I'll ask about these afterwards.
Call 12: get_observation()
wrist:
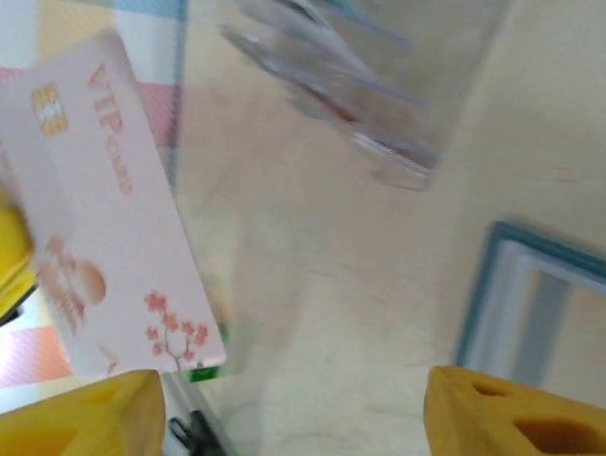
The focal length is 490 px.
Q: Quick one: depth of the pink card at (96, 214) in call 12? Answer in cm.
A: About 12.6 centimeters
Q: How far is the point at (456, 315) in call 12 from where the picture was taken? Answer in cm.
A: About 24.5 centimeters
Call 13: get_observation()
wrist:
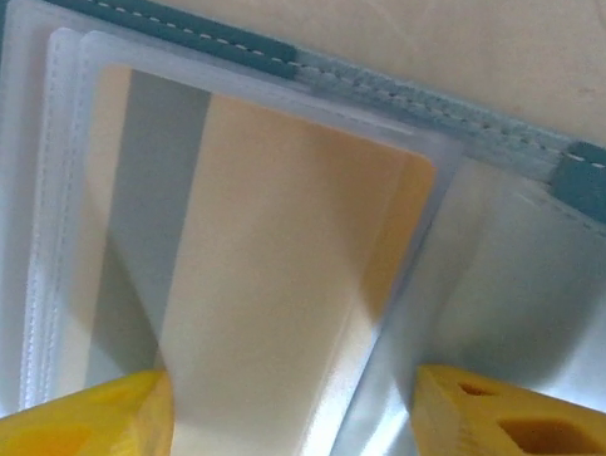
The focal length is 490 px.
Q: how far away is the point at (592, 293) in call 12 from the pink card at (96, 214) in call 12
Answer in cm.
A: About 16.6 centimeters
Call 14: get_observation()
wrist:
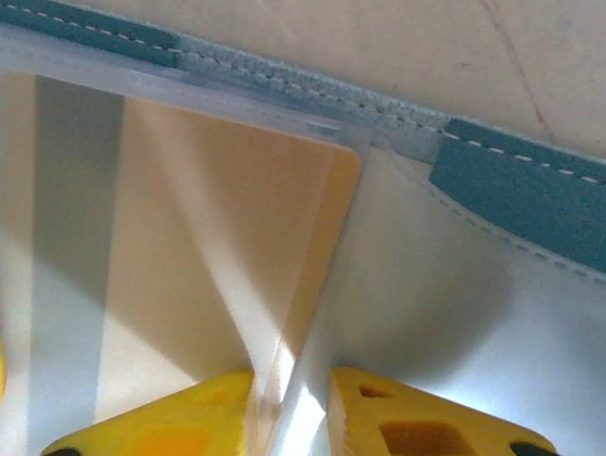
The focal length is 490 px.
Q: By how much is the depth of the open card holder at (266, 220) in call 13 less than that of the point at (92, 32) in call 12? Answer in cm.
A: 51.4 centimeters
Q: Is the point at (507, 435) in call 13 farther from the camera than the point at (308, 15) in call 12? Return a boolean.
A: False
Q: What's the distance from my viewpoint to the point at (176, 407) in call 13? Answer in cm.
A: About 10.7 centimeters
